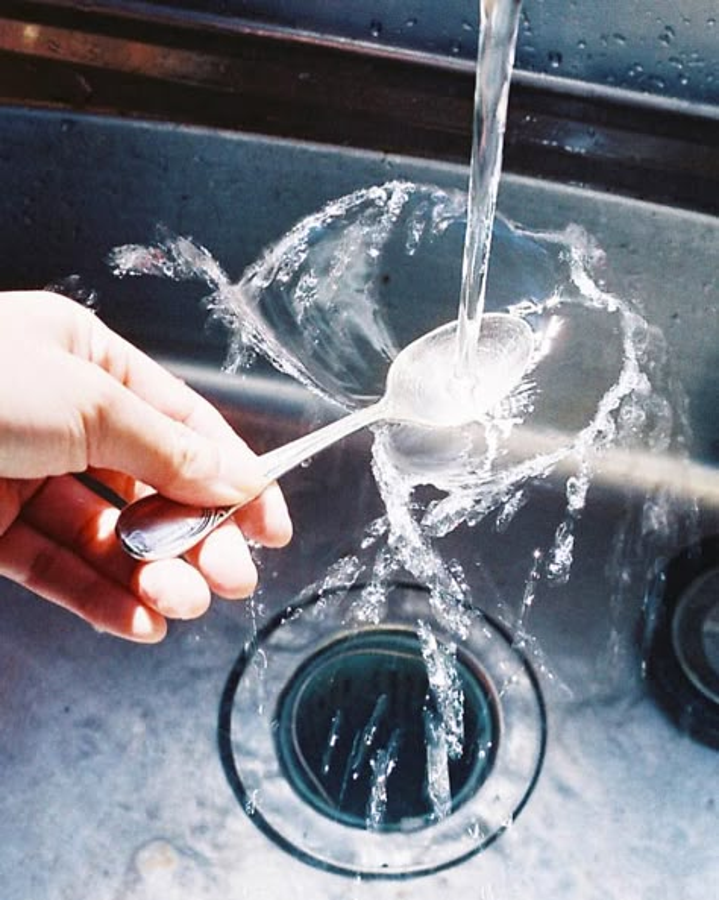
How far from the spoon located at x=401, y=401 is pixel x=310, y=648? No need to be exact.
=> 9 cm
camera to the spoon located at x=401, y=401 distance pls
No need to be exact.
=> 57 cm
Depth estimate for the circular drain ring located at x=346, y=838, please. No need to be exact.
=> 51 cm
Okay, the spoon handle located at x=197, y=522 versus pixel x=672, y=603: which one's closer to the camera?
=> the spoon handle located at x=197, y=522
